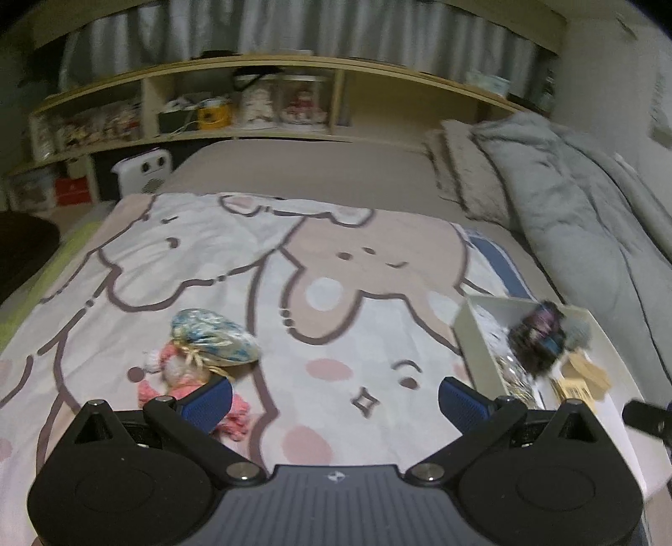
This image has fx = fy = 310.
Less than 20 centimetres from the camera: is that where the cartoon-print blanket @ (261,261) is? Yes or no? -> No.
Say whether the blue-and-white patterned pouch @ (215,338) is located less than 20 centimetres from the camera that shot this. Yes or no? -> No.
Report the depth value at the pink knitted doll @ (184,378). Give it in cm. Number only. -> 24.1
Work out which of point (67,321) and point (491,79) is closer to the camera. -> point (67,321)
Estimate, in the real 3D scene, the distance from the wooden shelf @ (251,105) to point (241,439). Give it in cm. Number only. -> 109.9
Is point (241,439) located more distant from the camera compared to the wooden shelf @ (251,105)? Yes or no? -> No.
